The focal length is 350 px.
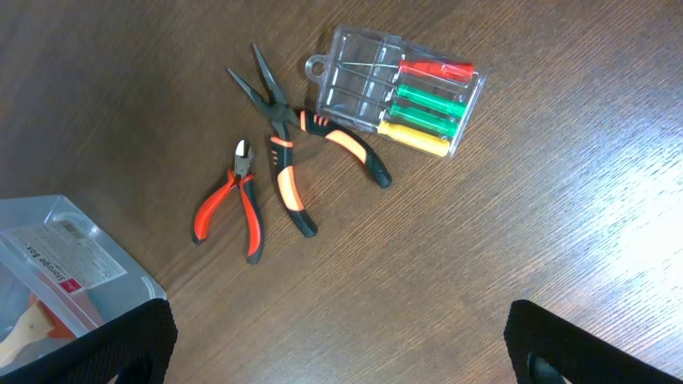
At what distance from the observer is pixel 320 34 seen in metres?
0.283

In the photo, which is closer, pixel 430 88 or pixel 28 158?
pixel 430 88

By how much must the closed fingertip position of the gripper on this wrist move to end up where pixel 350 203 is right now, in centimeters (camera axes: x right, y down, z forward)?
(1.1, -2.4, 20.5)

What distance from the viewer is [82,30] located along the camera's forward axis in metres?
0.335

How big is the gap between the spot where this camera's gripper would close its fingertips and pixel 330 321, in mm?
243

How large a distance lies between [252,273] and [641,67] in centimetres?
34.9

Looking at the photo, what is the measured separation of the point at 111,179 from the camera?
1.159 feet

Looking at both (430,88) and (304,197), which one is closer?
(430,88)

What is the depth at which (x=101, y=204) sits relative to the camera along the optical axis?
1.184 ft

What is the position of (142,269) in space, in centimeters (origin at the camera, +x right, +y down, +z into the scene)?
(-20.5, 8.2, 36.1)

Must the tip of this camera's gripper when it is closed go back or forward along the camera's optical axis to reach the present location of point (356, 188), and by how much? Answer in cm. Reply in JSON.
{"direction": "forward", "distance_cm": 20.2}

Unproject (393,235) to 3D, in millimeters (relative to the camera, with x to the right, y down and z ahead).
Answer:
(47, 38, 295)

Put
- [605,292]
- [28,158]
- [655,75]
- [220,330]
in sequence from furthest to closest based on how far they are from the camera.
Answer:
1. [28,158]
2. [220,330]
3. [605,292]
4. [655,75]

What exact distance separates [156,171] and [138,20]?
0.461 ft

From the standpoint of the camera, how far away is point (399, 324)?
307mm

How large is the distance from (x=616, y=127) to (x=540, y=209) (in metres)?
0.077

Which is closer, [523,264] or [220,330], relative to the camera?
[523,264]

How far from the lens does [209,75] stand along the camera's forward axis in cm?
31.1

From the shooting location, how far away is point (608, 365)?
0.198 feet

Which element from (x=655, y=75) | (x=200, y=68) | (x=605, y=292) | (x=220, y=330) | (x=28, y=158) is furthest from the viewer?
(x=28, y=158)

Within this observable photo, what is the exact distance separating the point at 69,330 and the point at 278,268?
0.546ft

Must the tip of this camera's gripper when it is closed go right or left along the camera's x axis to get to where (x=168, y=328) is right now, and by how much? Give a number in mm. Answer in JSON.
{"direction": "left", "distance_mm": 46}

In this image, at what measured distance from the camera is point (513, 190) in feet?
0.881

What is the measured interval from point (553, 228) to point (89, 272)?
1.302 ft

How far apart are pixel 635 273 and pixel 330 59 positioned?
0.285m

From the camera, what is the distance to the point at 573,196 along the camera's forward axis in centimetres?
26.0

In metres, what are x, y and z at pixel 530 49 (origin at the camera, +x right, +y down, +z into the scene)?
(0.141, -0.103, 0.251)
